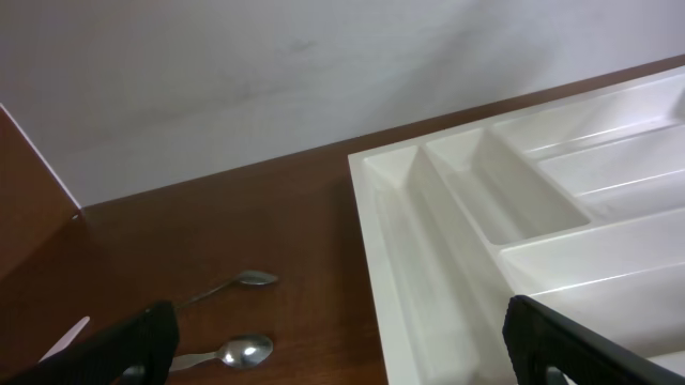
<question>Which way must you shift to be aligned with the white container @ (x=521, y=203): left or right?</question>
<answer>right</answer>
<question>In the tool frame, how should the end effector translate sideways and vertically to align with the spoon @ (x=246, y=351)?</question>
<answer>left: 7.9 centimetres; down: 16.7 centimetres</answer>
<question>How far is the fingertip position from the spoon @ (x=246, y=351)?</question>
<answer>22.3 centimetres</answer>
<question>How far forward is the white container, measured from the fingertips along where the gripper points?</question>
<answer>24.3 centimetres</answer>
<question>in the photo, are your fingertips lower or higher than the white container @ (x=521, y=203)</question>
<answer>lower</answer>
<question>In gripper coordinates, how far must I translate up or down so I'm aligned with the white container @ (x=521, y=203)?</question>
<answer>down: 9.3 centimetres</answer>
